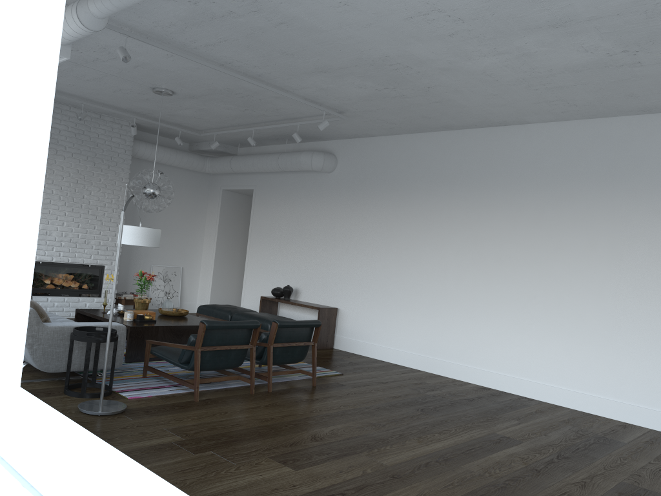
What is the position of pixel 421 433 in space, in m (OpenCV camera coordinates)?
(0.75, 1.53, 4.72)

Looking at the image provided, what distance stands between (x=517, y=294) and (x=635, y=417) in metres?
1.77

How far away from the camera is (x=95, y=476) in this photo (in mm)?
1798

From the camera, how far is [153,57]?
234 inches

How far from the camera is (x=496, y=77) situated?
541 cm

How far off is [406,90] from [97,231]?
5.57 metres

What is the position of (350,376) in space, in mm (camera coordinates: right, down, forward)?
(240, 1509, 6743)

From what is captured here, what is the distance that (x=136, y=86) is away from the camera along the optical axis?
7.14 m

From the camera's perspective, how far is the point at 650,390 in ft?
19.0

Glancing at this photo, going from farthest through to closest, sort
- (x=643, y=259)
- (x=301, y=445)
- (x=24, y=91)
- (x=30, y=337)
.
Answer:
1. (x=643, y=259)
2. (x=30, y=337)
3. (x=301, y=445)
4. (x=24, y=91)

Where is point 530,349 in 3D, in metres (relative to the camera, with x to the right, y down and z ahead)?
(2.33, 1.18, 6.65)

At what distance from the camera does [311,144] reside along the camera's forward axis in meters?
9.44

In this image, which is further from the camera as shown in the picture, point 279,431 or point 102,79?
point 102,79

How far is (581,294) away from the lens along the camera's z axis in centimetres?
632

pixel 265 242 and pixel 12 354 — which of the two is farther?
pixel 265 242

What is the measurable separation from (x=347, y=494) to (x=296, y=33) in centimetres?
363

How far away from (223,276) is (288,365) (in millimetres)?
5173

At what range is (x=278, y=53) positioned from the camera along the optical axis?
5.41 m

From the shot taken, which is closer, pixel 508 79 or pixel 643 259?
pixel 508 79

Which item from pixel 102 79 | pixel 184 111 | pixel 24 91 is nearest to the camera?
pixel 24 91

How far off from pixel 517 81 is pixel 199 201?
7154 millimetres

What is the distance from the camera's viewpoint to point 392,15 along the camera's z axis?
431 centimetres

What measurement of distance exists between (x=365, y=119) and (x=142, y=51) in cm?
298
